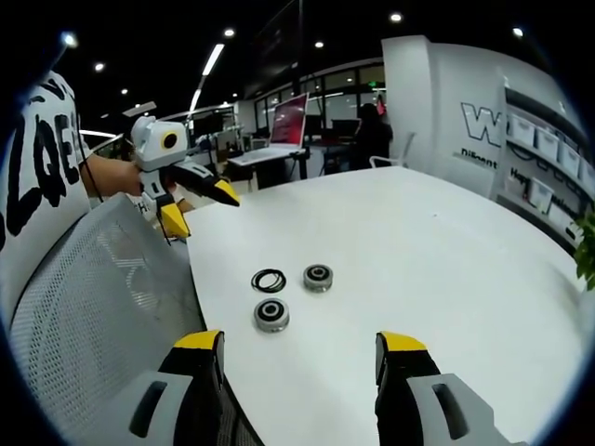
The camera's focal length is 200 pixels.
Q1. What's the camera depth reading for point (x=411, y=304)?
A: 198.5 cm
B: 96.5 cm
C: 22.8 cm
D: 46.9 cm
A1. C

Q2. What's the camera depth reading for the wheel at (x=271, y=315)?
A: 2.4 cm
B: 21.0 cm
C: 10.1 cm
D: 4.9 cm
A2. B

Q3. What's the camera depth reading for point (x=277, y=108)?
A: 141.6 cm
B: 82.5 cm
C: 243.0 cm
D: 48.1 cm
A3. B

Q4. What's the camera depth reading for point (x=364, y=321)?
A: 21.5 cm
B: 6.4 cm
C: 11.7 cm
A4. A

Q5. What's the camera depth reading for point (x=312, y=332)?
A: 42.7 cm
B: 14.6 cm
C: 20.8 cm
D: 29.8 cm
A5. C

